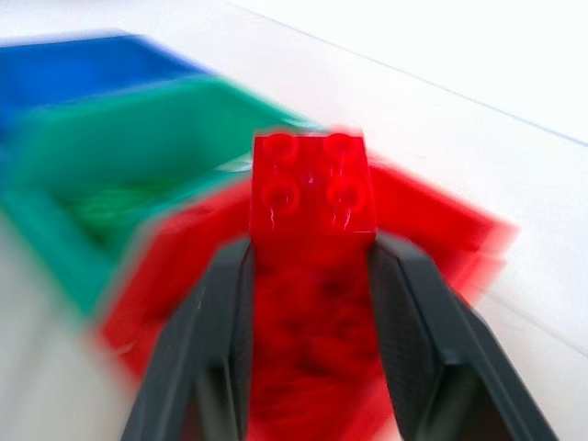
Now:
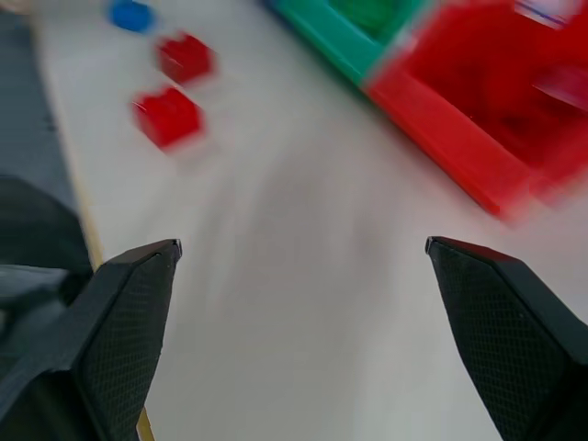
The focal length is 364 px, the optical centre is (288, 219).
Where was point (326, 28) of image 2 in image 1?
[73, 245]
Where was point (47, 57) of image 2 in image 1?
out of view
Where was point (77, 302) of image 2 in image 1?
on the gripper
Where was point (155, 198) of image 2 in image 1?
out of view
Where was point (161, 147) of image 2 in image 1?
out of view
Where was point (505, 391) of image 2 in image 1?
on the gripper
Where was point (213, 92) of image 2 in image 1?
out of view
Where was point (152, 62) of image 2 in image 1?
out of view
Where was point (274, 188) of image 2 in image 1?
out of view
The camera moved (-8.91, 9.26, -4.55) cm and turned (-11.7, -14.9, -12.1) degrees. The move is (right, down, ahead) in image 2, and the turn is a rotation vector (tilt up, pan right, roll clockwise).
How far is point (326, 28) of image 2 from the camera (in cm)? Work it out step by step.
In image 1: (73, 245)
Lens distortion: small
Corrected for the turn = (73, 245) rotated by (11.7, 14.9, 12.1) degrees = (190, 139)
Parallax in x = 190 − 326 = -136 px
Pixels from centre = 190 − 288 = -98 px
Depth = (focal length × move right − pixels from centre × move ahead) ÷ parallax = (364 × (-8.91) − (-98) × (-4.55)) ÷ (-136) = (-3243.24 − 445.9) ÷ (-136) = -3689.14 ÷ (-136) = 27.1 cm
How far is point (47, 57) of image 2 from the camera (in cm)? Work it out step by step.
In image 1: out of view, so can't triangulate
Depth by eye ≈ 28.7 cm
